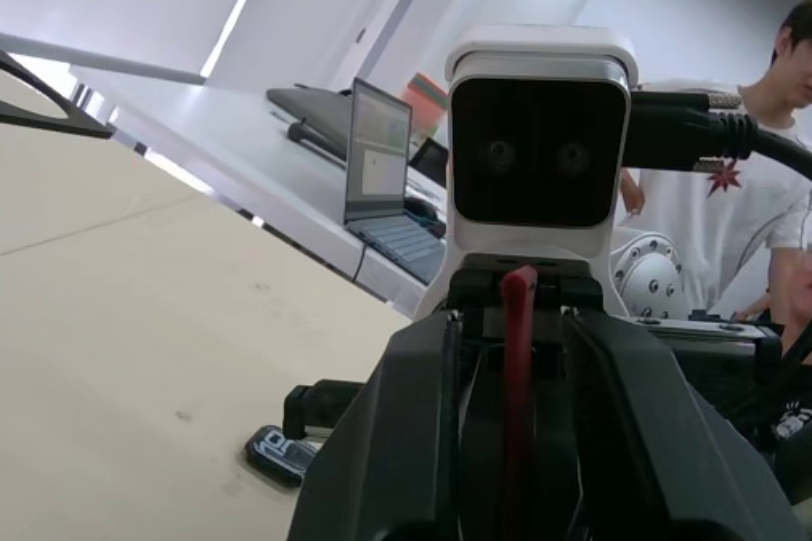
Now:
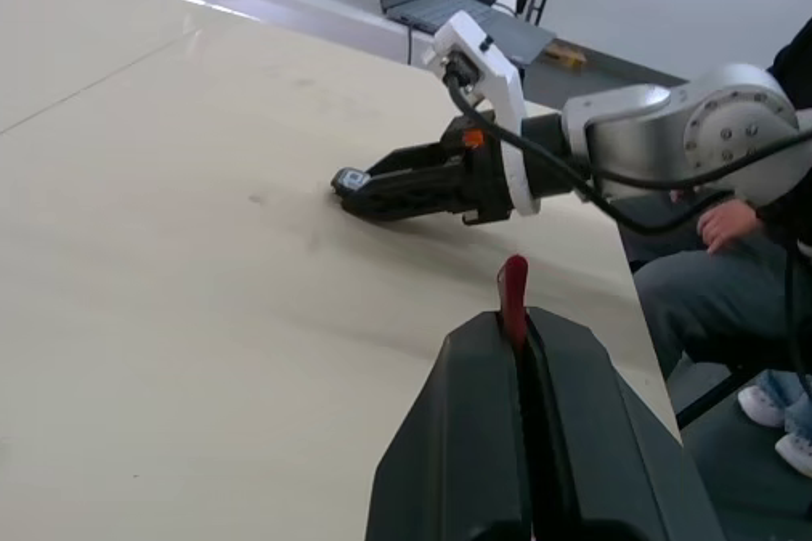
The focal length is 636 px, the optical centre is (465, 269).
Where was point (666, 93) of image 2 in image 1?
hidden
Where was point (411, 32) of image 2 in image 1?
[365, 249]
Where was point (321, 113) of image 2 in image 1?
[269, 325]
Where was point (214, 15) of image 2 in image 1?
[181, 190]
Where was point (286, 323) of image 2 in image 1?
out of view
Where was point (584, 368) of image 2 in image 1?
on the gripper
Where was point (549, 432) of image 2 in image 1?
on the gripper
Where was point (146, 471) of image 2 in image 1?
out of view
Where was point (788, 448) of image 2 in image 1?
out of view
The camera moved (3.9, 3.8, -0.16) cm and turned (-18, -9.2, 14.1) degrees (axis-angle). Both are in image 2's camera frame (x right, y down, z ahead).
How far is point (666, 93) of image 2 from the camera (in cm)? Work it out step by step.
In image 1: hidden, so can't triangulate
Estimated depth ~ 34.2 cm
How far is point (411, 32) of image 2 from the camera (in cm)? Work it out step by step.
In image 1: (365, 249)
Lens distortion: small
With the camera's turn undone = (365, 249) rotated by (18, 9.2, -14.1) degrees = (438, 57)
Disparity in x = 438 - 411 = 27 px
Pixels from centre = 438 - 465 = -27 px
Depth = (focal length * move right - pixels from centre * move ahead) / disparity = (636 * 3.9 - (-27) * (-0.16)) / 27 = (2480.4 - 4.32) / 27 = 2476.08 / 27 = 91.7 cm
